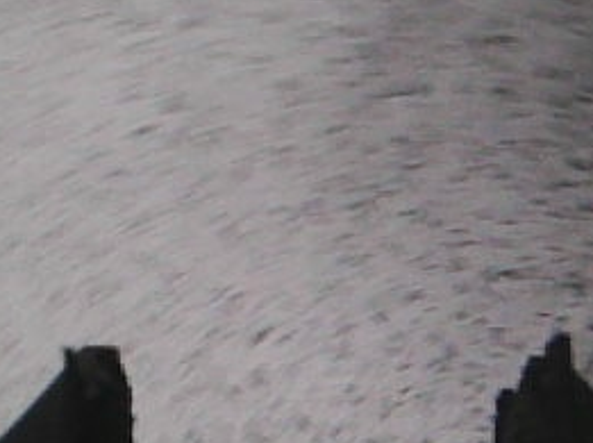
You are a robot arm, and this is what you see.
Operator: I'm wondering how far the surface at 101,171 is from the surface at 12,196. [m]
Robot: Just about 0.033 metres.
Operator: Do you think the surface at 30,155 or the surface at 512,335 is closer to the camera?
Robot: The nearer one is the surface at 512,335.
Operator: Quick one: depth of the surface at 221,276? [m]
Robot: That's 0.245 metres.
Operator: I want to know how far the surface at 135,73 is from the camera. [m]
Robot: 0.243 metres or so.
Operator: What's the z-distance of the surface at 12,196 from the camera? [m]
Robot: 0.279 metres or so.
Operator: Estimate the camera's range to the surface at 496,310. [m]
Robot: Estimated at 0.206 metres.
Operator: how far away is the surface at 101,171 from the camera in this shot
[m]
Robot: It's about 0.258 metres away.
